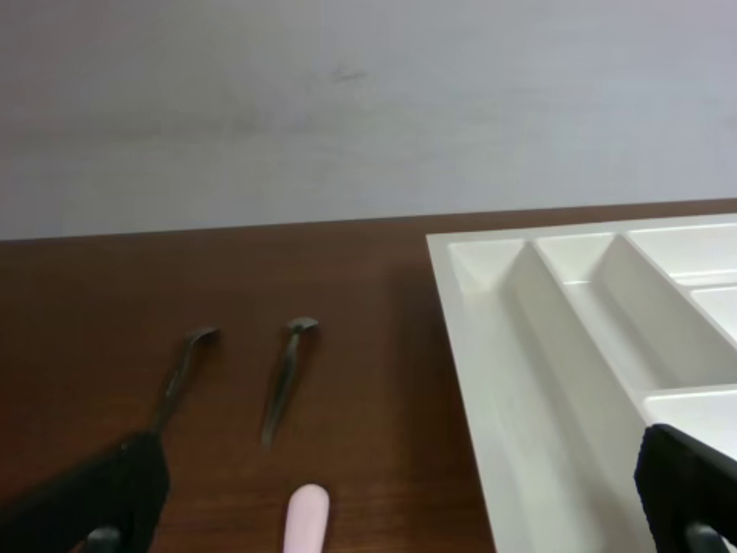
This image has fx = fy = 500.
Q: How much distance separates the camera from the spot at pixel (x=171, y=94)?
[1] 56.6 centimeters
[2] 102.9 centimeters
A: [1]
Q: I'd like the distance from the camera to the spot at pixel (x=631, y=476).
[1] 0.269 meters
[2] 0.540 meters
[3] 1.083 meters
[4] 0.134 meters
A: [1]
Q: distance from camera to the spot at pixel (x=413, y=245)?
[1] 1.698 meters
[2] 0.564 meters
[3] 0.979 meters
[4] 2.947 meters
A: [2]
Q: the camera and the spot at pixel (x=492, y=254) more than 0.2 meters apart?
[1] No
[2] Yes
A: [2]
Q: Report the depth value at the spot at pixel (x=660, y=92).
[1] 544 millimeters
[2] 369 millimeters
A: [1]
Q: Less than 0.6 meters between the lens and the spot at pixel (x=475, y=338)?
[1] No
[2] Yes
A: [2]
